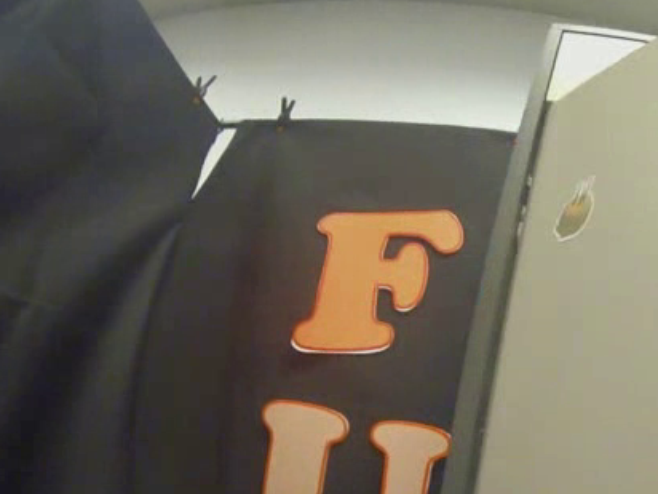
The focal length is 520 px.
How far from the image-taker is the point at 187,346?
2.804 feet

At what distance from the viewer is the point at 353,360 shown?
0.798 meters

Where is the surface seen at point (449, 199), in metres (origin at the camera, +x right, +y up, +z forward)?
(0.210, 0.098, 0.897)

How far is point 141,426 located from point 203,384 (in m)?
0.138

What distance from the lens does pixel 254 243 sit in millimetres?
954

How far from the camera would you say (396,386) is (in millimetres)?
762

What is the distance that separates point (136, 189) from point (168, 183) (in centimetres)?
9.6

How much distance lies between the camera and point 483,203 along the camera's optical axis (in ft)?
2.868

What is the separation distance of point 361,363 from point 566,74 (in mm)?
559

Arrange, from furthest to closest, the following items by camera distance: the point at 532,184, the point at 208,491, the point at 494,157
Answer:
1. the point at 494,157
2. the point at 208,491
3. the point at 532,184

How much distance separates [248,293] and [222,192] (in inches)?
10.16

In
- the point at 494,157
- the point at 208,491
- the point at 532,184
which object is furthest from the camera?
the point at 494,157

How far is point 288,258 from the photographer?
92.0 centimetres

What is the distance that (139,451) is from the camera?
29.79 inches

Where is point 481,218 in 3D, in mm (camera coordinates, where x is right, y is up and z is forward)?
(260, 59, 861)

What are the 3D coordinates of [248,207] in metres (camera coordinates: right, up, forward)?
(-0.162, 0.091, 1.001)

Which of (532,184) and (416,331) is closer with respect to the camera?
(532,184)

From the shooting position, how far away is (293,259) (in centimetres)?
91.6

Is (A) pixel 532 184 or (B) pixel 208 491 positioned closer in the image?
(A) pixel 532 184

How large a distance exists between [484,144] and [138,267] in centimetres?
67.7

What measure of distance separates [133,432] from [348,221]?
1.811 feet

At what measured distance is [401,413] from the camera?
74.0 centimetres
